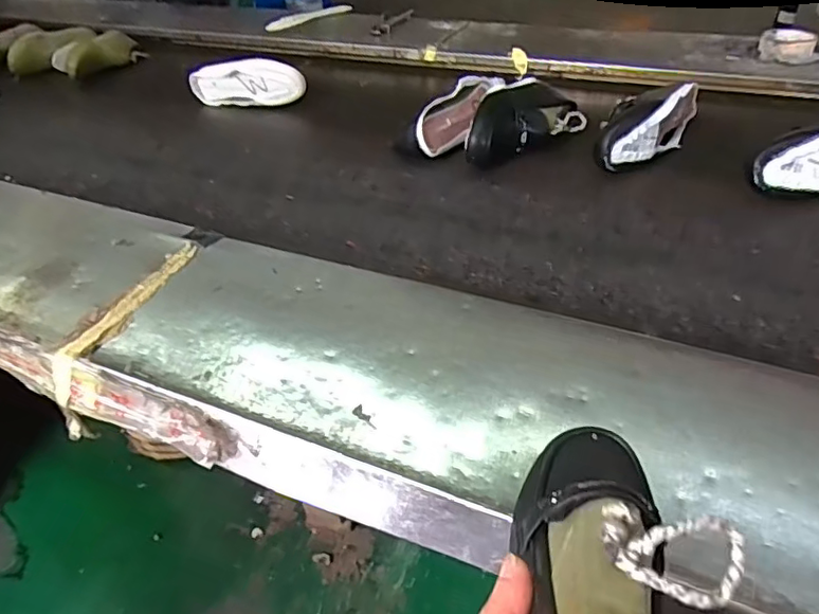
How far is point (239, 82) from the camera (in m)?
1.087
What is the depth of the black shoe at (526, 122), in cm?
88.8
